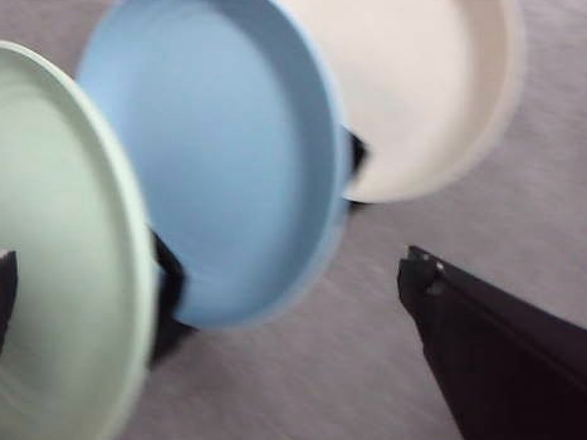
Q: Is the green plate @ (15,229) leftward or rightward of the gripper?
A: left
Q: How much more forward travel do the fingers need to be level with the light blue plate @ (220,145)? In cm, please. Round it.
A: about 22 centimeters
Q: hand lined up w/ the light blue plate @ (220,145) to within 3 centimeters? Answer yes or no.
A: no
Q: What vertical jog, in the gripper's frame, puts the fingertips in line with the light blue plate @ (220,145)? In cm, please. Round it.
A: down by 4 centimeters
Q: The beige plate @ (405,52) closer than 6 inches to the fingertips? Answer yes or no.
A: no
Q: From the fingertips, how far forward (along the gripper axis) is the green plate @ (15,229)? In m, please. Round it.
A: about 0.16 meters
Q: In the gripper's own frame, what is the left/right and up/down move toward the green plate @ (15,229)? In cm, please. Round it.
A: left by 10 centimeters, then down by 7 centimeters
